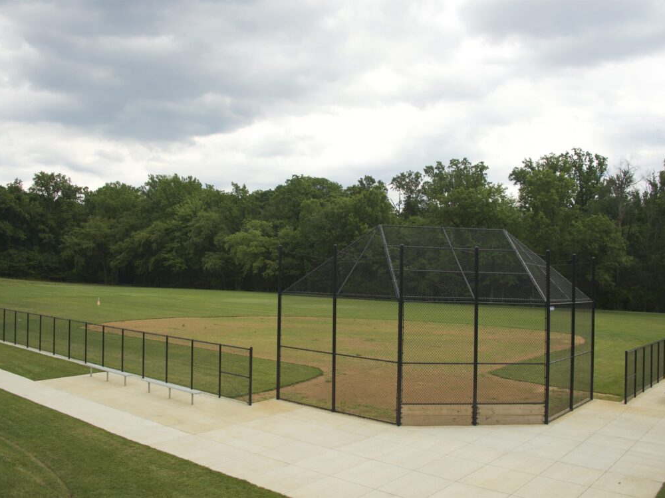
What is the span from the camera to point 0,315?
115 feet

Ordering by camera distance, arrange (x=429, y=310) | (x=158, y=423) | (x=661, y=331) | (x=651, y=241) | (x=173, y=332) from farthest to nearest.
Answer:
(x=651, y=241)
(x=429, y=310)
(x=661, y=331)
(x=173, y=332)
(x=158, y=423)

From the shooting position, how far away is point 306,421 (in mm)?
12909

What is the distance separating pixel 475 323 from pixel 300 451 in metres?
5.12

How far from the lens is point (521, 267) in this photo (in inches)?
567

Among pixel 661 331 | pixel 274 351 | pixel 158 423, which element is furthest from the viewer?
pixel 661 331

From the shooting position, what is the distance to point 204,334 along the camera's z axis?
30266 millimetres

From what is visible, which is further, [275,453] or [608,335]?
[608,335]

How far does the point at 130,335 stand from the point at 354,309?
2103 centimetres

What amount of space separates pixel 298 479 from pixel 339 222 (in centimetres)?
5944

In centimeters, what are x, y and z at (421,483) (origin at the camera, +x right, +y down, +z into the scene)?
(155, 407, 914)

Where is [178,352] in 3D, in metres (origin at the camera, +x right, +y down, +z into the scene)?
(-6.80, 4.60, 23.43)

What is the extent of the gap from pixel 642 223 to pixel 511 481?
6445 cm

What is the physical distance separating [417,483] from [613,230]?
53664 millimetres

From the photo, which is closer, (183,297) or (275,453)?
(275,453)

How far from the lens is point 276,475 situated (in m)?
9.39

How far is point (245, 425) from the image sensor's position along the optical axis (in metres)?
12.4

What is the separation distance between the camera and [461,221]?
5761 cm

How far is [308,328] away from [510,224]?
2975cm

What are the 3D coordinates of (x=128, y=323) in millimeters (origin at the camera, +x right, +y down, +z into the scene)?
(-13427, 4933, 35012)

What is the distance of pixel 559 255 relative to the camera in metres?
56.9

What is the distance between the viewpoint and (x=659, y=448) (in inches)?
442
